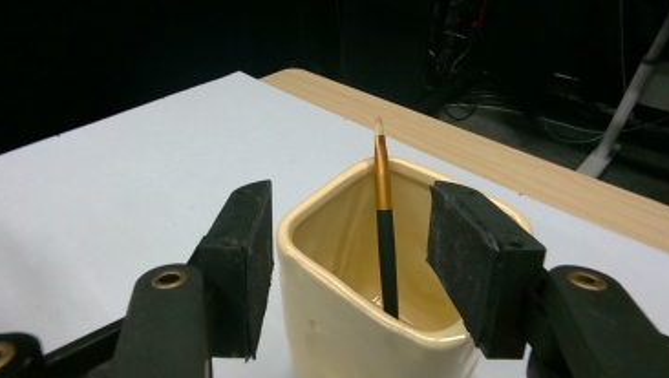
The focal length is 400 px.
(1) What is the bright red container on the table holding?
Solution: The container is cream, not red; it holds a brush.
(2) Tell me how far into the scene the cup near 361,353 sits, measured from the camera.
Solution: 0.14 m
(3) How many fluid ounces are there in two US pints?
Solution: Two US pints equal 32 US fluid ounces.
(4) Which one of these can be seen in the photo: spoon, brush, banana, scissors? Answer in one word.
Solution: Brush
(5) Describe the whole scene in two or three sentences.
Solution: A slim brush with a dark handle and a gold-coloured metal band stands in a cream, rounded-square container on a table with a white covering. Two black gripper jaws sit on either side of the brush. The table has a light wood edge, and the background is dark with some cables and a grey metal leg.
